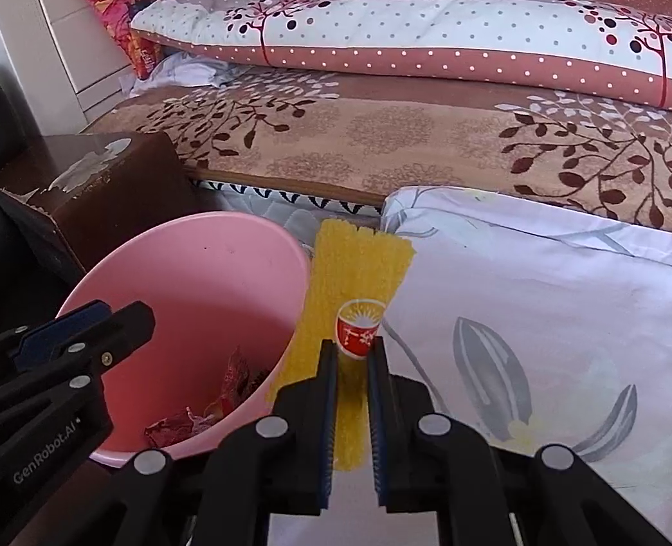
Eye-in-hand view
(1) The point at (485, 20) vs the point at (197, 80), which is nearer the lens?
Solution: The nearer one is the point at (485, 20).
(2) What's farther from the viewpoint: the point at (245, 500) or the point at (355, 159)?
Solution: The point at (355, 159), it's more distant.
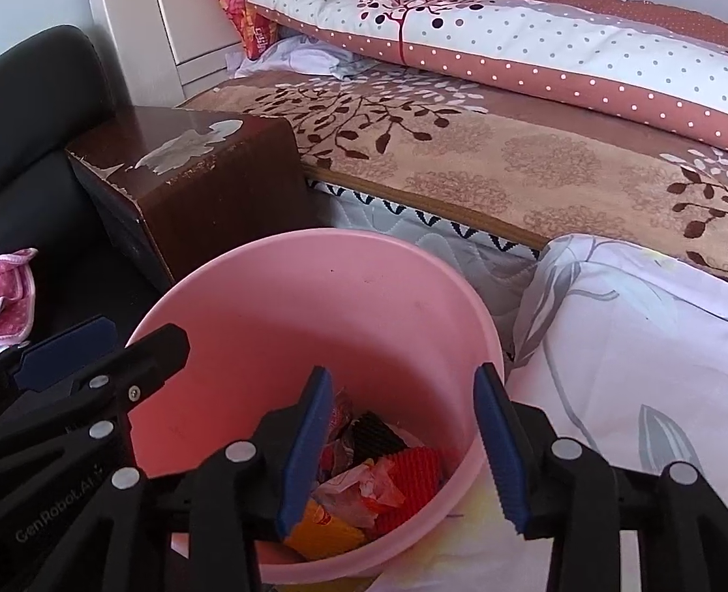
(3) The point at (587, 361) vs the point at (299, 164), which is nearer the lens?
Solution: The nearer one is the point at (587, 361).
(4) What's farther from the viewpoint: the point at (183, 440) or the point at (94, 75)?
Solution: The point at (94, 75), it's more distant.
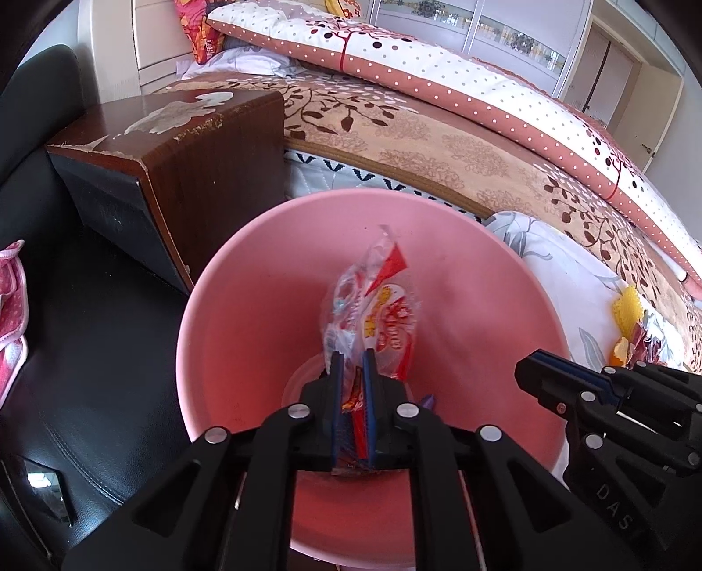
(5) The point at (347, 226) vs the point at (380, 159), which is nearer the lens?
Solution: The nearer one is the point at (347, 226).
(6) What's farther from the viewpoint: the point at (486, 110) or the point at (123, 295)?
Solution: The point at (486, 110), it's more distant.
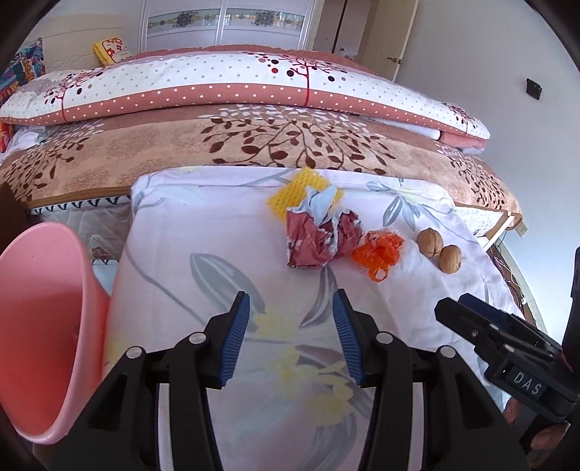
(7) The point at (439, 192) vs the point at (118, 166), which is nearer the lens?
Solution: The nearer one is the point at (118, 166).
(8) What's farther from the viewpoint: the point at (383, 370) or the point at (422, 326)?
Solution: The point at (422, 326), it's more distant.
